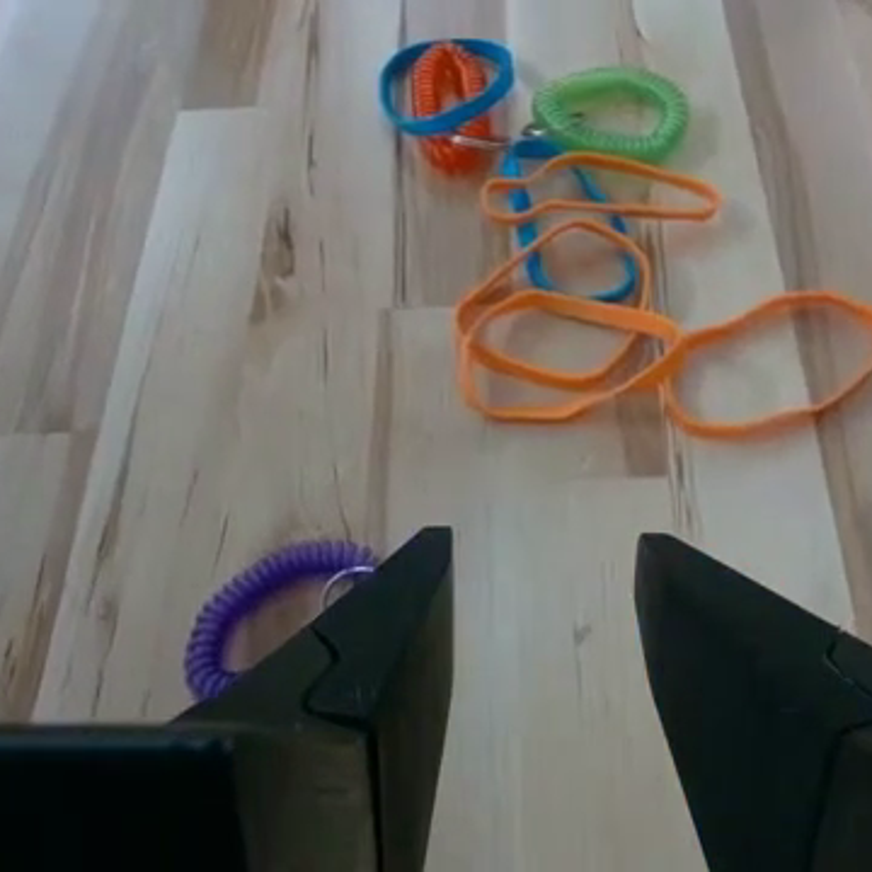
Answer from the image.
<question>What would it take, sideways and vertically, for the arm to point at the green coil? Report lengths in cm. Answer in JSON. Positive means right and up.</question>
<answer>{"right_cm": 4.0, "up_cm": 8.2}</answer>
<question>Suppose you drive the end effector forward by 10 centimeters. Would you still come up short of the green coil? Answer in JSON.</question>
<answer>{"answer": true}</answer>
